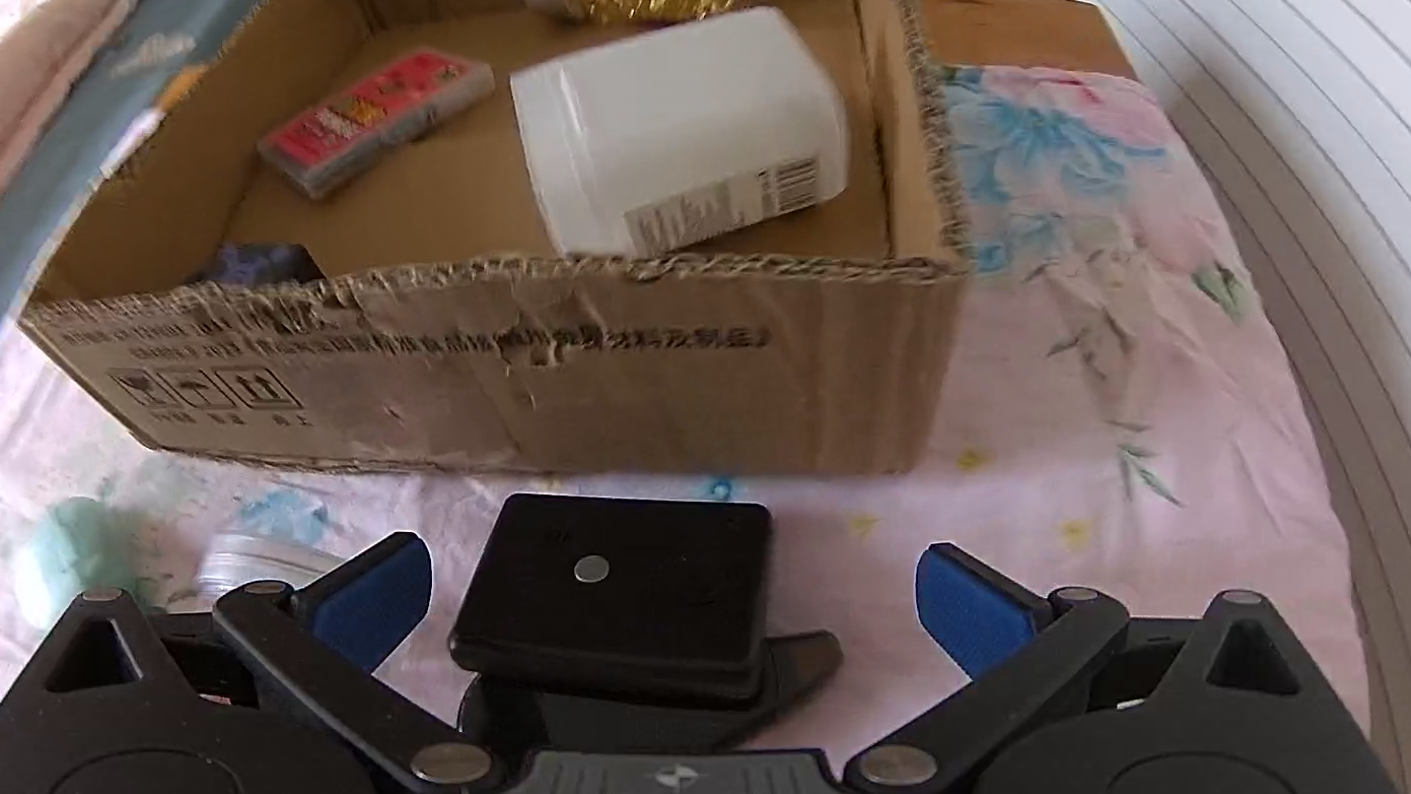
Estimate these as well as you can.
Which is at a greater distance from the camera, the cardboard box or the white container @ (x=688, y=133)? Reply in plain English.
Of the cardboard box and the white container @ (x=688, y=133), the one farther from the camera is the white container.

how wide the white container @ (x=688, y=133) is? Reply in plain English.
The real width of the white container @ (x=688, y=133) is roughly 8.5 cm.

